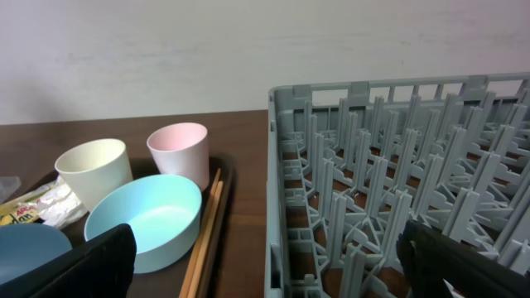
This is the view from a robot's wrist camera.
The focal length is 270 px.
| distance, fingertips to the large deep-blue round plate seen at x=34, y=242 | 296 millimetres |
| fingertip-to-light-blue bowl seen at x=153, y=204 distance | 278 millimetres |
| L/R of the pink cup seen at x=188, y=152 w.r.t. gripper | left |
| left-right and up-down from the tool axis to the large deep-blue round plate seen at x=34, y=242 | left by 232 millimetres and down by 128 millimetres |
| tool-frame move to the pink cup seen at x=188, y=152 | left by 91 millimetres, down by 69 millimetres and forward by 221 millimetres |
